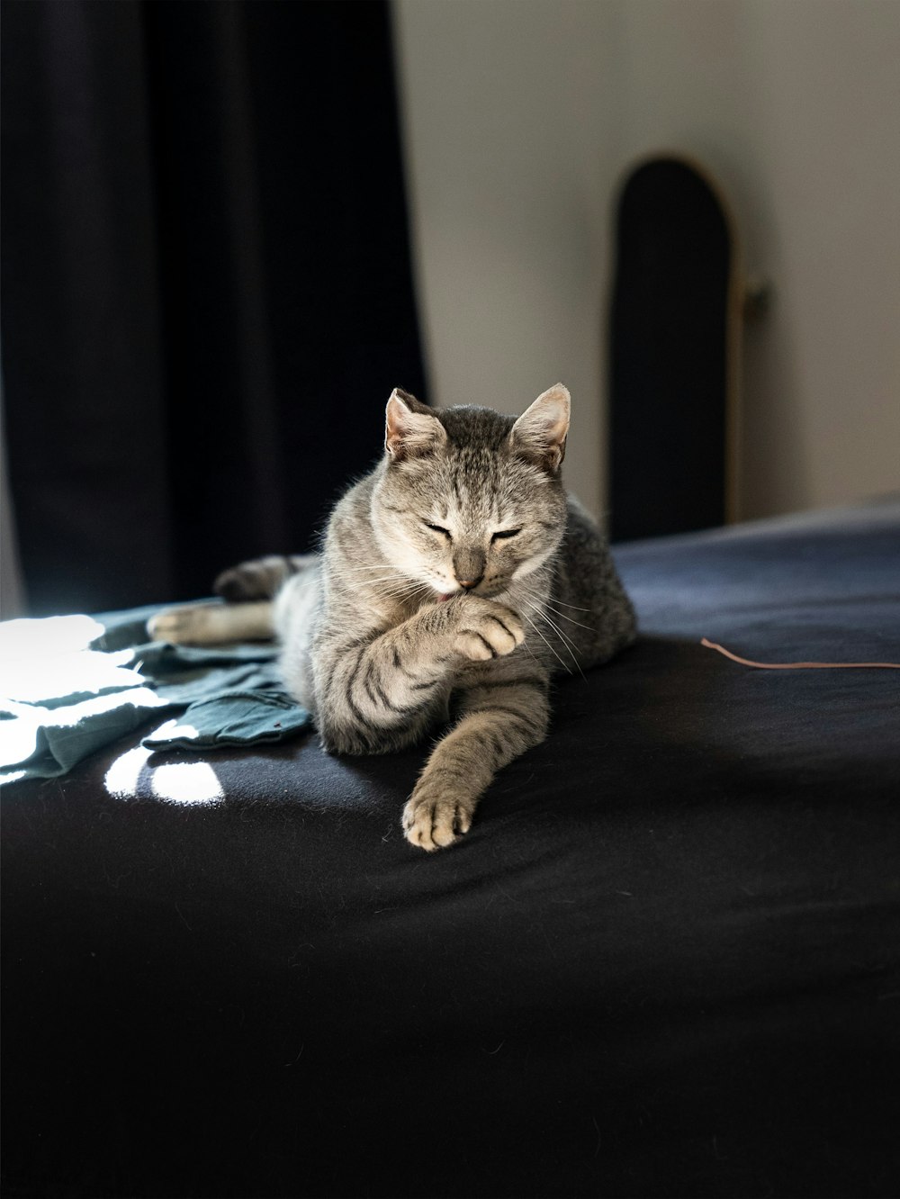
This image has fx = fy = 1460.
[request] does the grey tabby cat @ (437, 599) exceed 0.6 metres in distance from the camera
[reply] yes
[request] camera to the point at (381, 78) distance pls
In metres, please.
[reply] 1.70
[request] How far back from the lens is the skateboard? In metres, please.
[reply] 2.20
